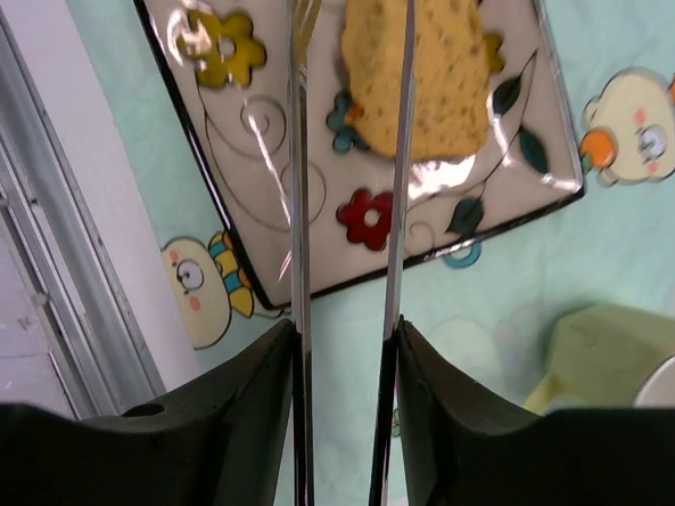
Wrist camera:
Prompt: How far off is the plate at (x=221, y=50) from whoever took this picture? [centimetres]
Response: Roughly 25.3cm

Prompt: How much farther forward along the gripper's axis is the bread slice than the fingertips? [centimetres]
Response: Roughly 16.2cm

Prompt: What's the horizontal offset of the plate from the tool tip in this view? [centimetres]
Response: Left 7.7cm

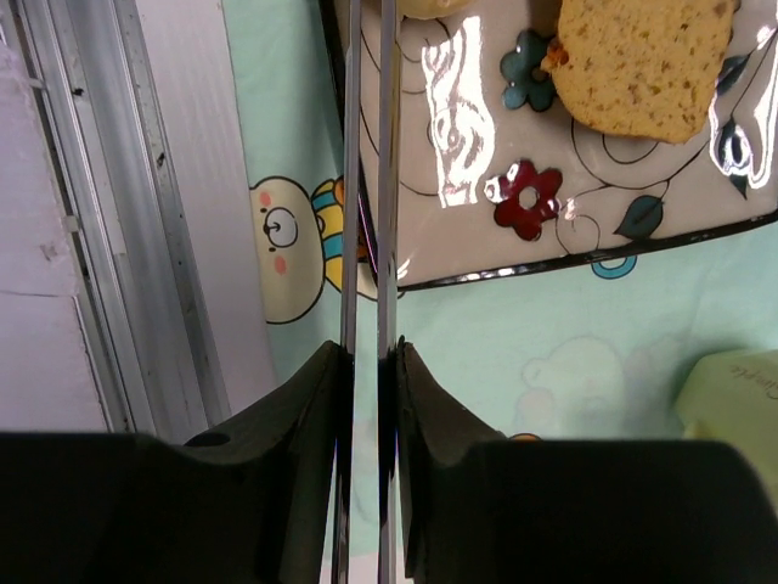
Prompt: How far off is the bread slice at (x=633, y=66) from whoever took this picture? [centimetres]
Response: Roughly 19.9cm

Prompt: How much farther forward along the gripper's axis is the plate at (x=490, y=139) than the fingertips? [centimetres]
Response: Roughly 11.9cm

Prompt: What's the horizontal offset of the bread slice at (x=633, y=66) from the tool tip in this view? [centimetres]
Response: Right 10.9cm

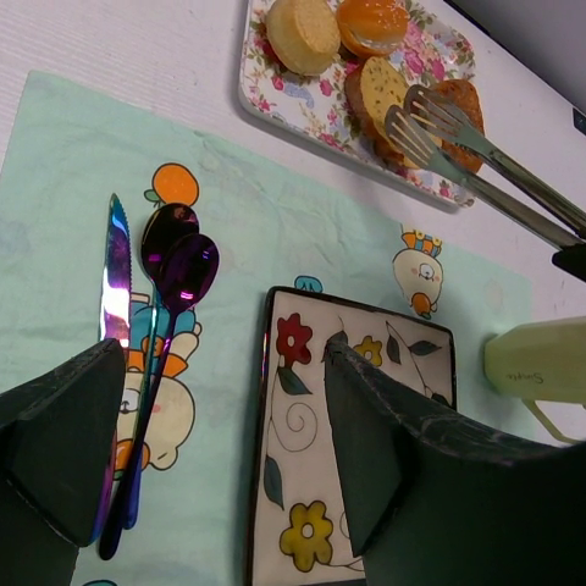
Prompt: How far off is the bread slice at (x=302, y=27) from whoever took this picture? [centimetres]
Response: Roughly 37.4cm

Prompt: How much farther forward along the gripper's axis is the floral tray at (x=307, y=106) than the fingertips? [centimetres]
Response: Roughly 31.0cm

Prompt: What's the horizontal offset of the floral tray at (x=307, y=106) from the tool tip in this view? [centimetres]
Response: Right 6.2cm

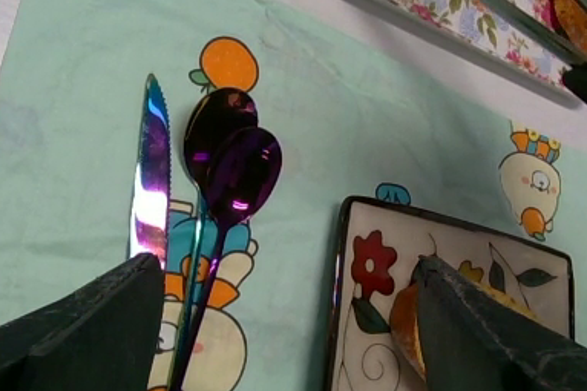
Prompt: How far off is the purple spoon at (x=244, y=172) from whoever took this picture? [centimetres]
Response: Roughly 30.8cm

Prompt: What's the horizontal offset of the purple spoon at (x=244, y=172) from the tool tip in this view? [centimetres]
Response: Left 2.8cm

